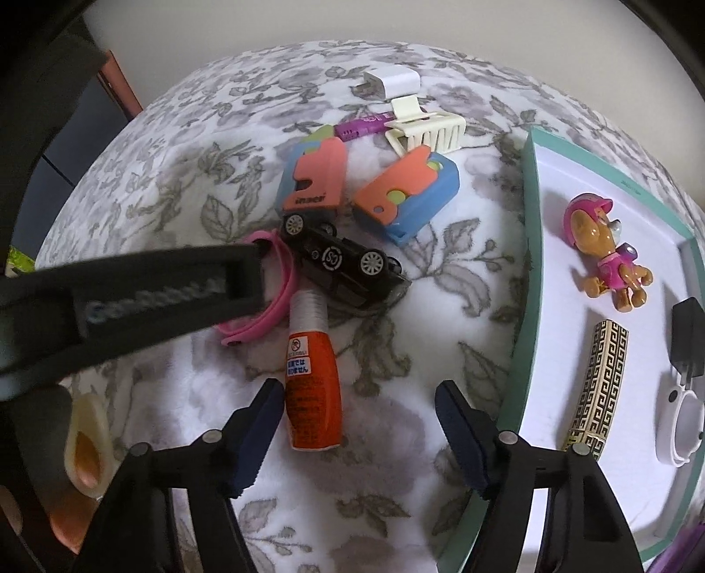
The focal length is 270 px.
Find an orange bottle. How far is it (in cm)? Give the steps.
Position in the image: (312, 388)
Opposite edges: (285, 371), (337, 367)
Size in the image = √((337 − 285)² + (371 − 367)²) = 52 px
Physical size ≈ 2.3 cm
Distance from the camera = focal length × physical size ÷ size in the image = 270 × 2.3 ÷ 52 = 11.9 cm
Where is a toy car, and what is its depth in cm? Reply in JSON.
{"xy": [344, 262], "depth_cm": 11.5}
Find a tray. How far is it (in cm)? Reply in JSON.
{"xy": [558, 338], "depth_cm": 11.8}
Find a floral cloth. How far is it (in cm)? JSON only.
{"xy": [185, 176], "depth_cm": 20.2}
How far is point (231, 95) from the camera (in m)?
0.262
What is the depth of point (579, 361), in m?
0.112
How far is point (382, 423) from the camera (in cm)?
12.0
